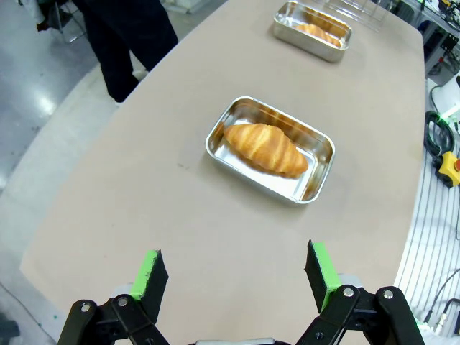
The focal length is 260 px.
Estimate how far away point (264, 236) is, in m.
0.391
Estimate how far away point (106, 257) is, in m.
0.361
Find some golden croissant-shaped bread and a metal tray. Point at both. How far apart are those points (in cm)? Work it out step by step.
Golden croissant-shaped bread: pixel (261, 143), depth ≈ 40.3 cm
Metal tray: pixel (302, 190), depth ≈ 42.0 cm
Offset across the image ≈ 10.3 cm
Depth offset = 42.0 − 40.3 = 1.7 cm
Straight-line distance = √(offset across the image² + depth offset²) = √(10.3² + 1.7²) = 10.4 cm
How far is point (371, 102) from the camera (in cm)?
50.9
